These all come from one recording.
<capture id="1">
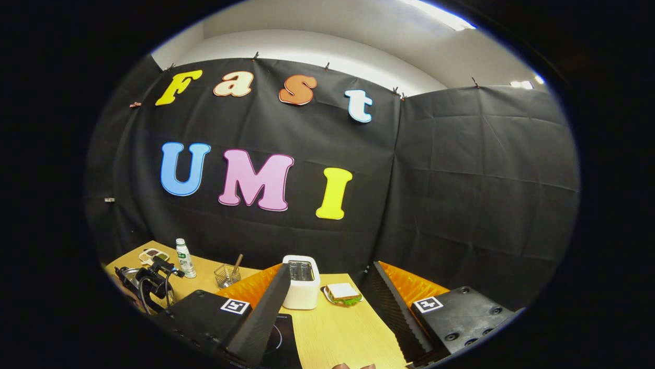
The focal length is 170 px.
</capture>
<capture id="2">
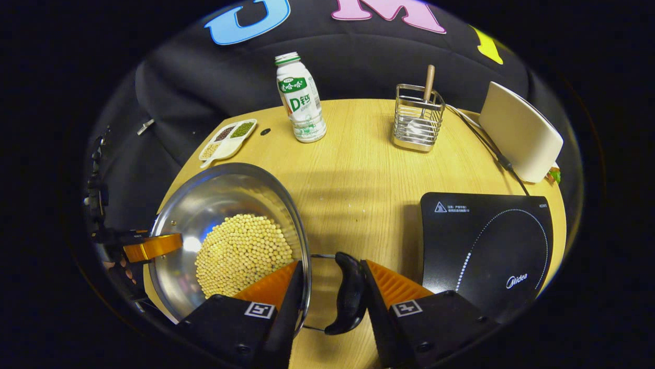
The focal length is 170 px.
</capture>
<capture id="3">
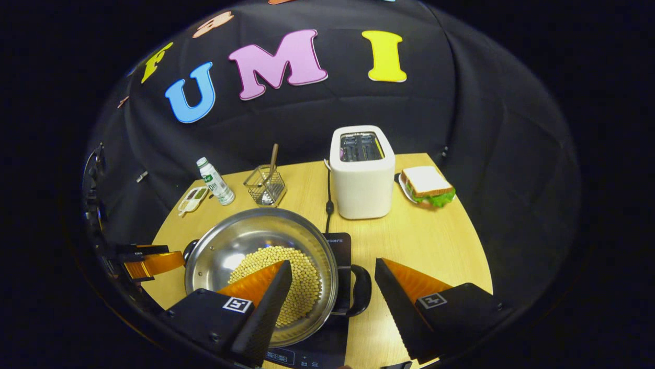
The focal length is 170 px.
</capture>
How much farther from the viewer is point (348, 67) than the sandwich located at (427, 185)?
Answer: About 14.0 cm.
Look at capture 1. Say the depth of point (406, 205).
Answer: About 98.7 cm.
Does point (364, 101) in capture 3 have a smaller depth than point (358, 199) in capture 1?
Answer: Yes.
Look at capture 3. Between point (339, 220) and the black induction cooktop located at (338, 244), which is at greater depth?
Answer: Point (339, 220).
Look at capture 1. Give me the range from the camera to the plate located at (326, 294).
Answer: About 53.5 cm.
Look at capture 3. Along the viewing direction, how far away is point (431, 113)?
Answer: About 60.0 cm.
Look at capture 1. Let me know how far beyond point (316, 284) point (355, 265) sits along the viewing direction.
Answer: About 57.2 cm.
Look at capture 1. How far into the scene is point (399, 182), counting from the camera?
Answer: About 107.9 cm.
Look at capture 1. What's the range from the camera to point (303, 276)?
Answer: About 49.2 cm.
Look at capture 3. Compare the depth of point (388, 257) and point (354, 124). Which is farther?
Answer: Point (354, 124).
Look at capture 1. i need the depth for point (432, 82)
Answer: About 208.6 cm.
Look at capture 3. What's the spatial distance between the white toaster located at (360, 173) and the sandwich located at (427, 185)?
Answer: About 19.0 cm.
